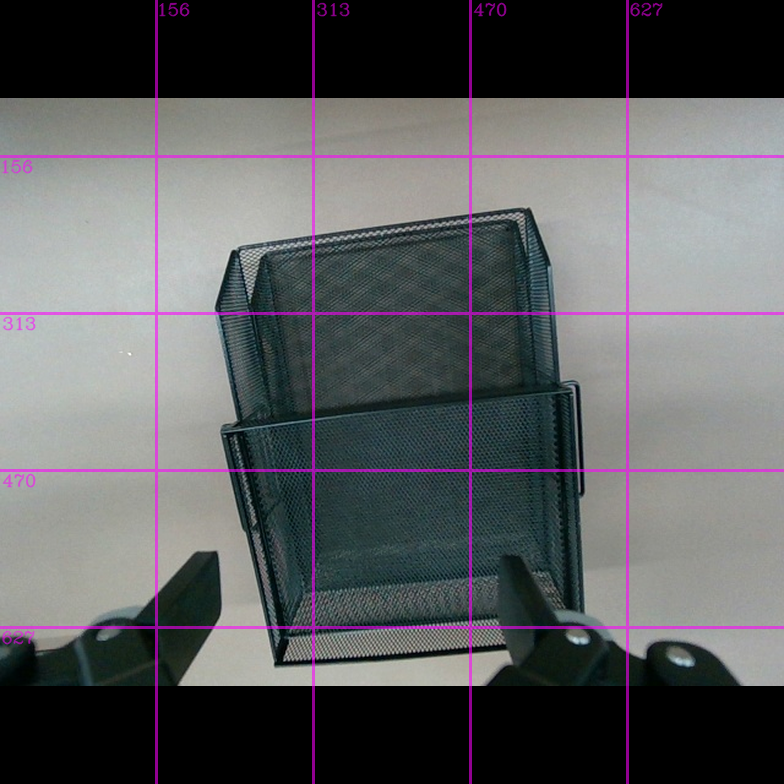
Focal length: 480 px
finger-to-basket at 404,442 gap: 315mm
